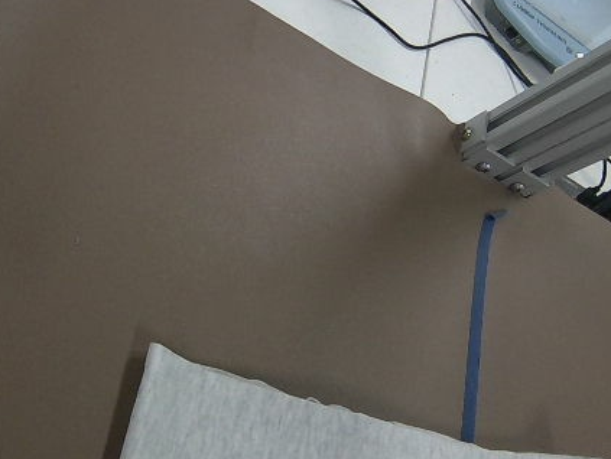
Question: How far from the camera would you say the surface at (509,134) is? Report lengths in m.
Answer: 0.440 m

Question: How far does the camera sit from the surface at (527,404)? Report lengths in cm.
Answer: 43.3 cm

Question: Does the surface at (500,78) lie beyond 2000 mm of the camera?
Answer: No

